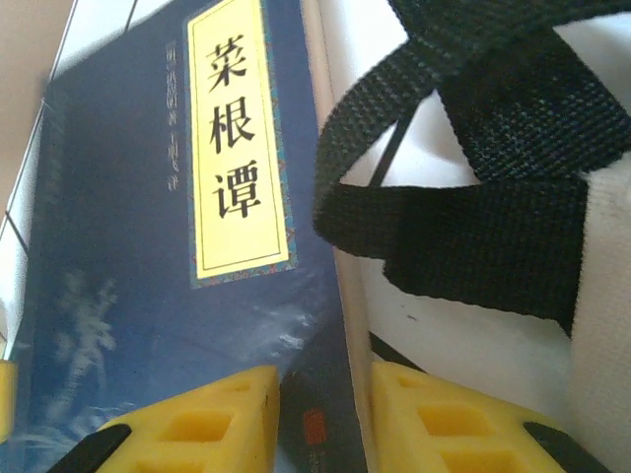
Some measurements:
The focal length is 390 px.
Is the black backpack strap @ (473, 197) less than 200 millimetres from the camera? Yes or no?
Yes
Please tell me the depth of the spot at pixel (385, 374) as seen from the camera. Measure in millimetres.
Approximately 81 millimetres
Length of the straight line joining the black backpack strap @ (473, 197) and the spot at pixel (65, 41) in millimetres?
Approximately 334 millimetres
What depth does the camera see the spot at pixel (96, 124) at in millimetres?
Approximately 152 millimetres
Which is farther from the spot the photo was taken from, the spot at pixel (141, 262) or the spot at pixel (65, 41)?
The spot at pixel (65, 41)
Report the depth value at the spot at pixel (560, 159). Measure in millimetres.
Approximately 69 millimetres
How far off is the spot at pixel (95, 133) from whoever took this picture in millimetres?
Approximately 150 millimetres
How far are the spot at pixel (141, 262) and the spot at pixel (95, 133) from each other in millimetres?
Approximately 63 millimetres
